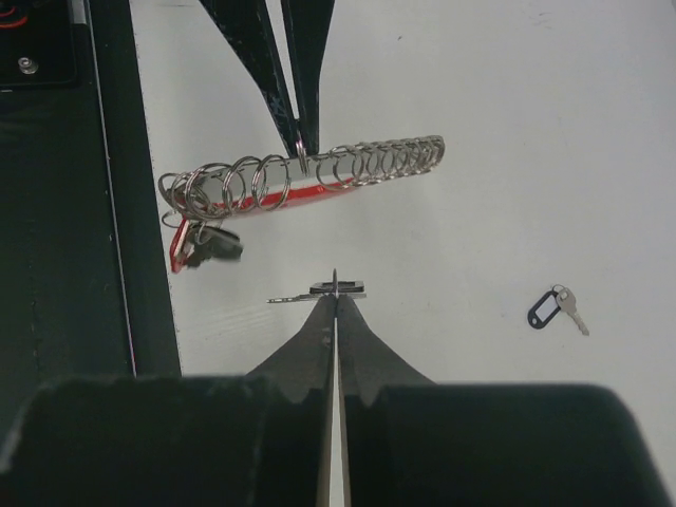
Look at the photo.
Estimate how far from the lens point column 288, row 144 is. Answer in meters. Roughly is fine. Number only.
0.16
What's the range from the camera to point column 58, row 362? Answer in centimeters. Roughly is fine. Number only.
31
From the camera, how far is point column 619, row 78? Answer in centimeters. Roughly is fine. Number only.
51
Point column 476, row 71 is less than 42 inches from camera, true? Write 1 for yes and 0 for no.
1
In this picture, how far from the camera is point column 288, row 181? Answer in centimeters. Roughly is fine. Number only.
17
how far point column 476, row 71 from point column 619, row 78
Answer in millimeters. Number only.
201
